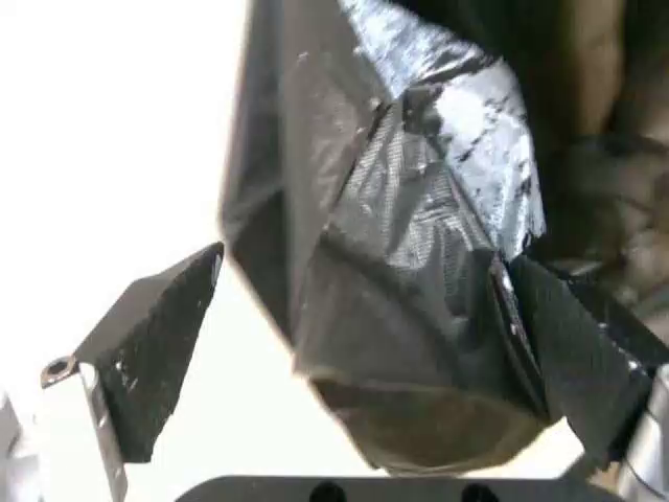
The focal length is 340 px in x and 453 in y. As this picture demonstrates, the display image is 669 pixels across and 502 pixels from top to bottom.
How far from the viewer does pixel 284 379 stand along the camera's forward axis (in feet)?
0.95

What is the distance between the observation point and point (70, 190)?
0.19 meters

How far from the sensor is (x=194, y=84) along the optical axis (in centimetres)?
19.9

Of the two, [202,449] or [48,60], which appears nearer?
[48,60]

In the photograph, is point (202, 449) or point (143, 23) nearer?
point (143, 23)

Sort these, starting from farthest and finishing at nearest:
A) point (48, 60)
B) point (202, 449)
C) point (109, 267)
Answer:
point (202, 449)
point (109, 267)
point (48, 60)

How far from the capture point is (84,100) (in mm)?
184

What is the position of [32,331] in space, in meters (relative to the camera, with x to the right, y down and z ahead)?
(-0.189, 0.037, 0.211)

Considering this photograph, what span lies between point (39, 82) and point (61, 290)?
0.303 feet

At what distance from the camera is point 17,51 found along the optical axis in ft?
0.55

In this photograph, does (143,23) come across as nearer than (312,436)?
Yes

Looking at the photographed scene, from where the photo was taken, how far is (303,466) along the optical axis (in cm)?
32.9

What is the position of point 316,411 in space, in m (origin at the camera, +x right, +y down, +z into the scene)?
(-0.016, 0.110, 0.313)

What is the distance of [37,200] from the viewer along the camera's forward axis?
7.49 inches

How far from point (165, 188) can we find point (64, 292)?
8.0 cm

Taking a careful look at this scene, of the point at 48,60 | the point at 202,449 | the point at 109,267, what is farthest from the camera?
the point at 202,449

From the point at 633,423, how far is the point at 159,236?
0.23m

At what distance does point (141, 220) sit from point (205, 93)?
0.07 m

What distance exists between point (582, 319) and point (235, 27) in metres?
0.20

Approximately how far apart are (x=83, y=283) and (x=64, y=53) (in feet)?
0.33

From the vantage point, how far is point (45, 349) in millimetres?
217

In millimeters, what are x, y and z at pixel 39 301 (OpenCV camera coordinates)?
(-182, 22, 207)

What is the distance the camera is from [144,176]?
205mm
